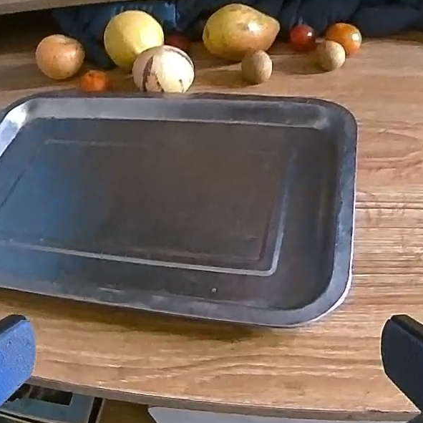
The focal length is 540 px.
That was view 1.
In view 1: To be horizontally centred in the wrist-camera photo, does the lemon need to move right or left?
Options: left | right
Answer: right
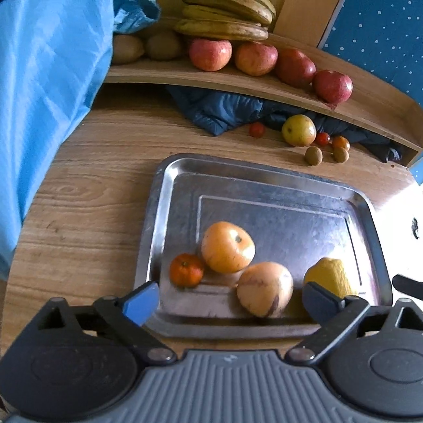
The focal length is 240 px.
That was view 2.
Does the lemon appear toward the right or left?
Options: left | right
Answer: right
